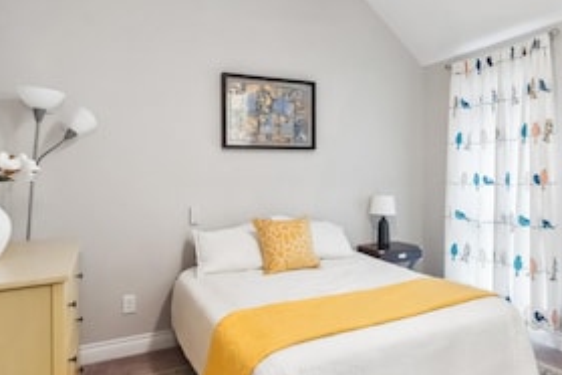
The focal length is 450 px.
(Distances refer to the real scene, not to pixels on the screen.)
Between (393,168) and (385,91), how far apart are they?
0.74m

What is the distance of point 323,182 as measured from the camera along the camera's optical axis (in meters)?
3.93

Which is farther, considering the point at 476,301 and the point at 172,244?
the point at 172,244

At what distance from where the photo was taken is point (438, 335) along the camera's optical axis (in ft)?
6.46

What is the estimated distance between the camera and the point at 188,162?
3526 millimetres

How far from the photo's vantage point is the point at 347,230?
4.04 m

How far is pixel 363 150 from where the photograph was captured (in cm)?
408

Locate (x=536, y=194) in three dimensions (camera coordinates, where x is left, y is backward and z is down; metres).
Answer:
(-1.92, -3.01, 0.05)

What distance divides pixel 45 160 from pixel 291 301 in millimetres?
1910

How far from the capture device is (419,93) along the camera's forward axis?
4323mm

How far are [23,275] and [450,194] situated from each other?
10.5ft

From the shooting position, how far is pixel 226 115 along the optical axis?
357 cm

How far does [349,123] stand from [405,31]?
1060 millimetres

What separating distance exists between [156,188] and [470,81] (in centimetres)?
268

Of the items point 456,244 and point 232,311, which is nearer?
point 232,311

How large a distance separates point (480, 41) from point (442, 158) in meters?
1.14

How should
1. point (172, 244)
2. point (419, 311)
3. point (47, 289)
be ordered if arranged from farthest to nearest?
point (172, 244), point (419, 311), point (47, 289)

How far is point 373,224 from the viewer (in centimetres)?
417

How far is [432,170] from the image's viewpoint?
422 centimetres

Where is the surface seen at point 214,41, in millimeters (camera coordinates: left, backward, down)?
(445, -3549, -1129)

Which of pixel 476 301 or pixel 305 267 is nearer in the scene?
pixel 476 301

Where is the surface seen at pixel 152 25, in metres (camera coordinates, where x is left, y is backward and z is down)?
(0.85, -3.41, -1.17)

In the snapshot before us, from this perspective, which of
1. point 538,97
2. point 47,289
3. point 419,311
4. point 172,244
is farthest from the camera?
point 172,244
